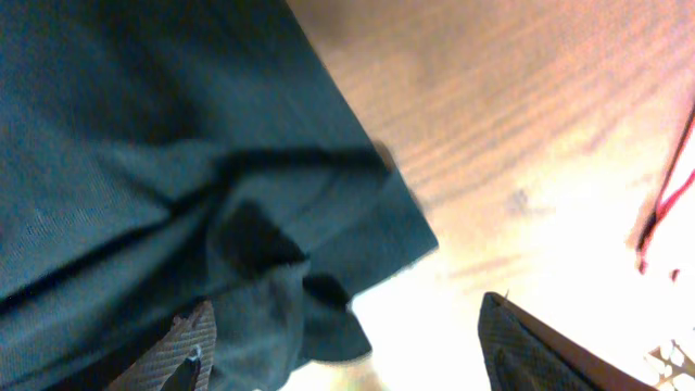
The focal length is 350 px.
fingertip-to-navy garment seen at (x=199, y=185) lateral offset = left: 58 mm
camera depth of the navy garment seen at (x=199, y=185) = 140 mm
